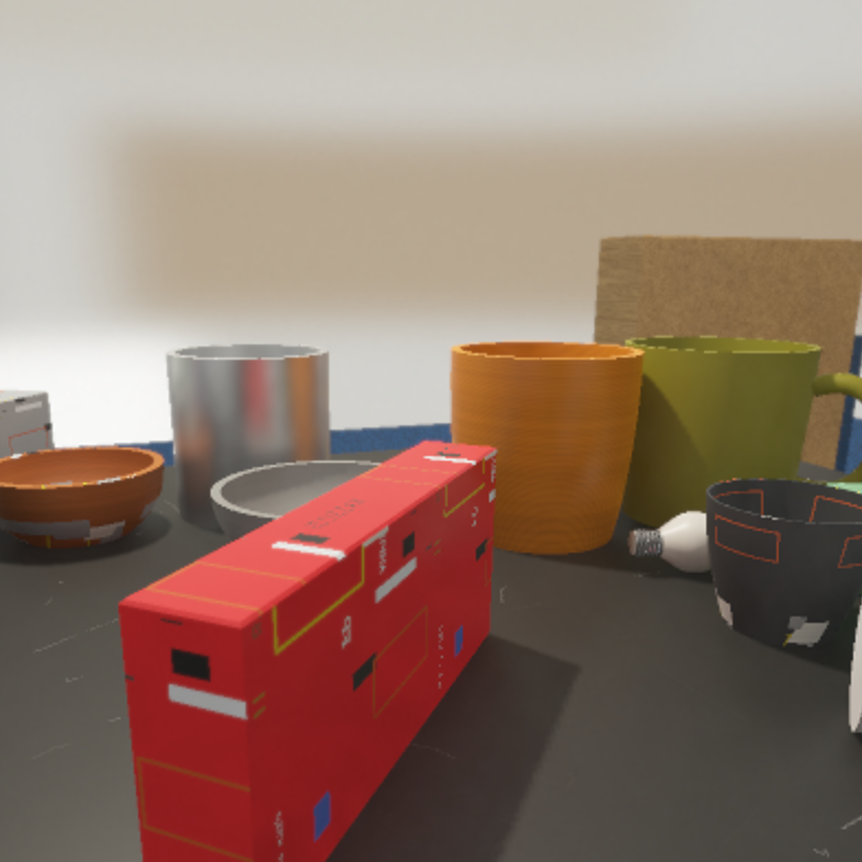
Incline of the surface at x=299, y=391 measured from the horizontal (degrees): 89
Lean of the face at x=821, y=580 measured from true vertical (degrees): 12
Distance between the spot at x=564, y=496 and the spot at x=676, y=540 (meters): 0.053
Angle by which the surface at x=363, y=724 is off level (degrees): 90
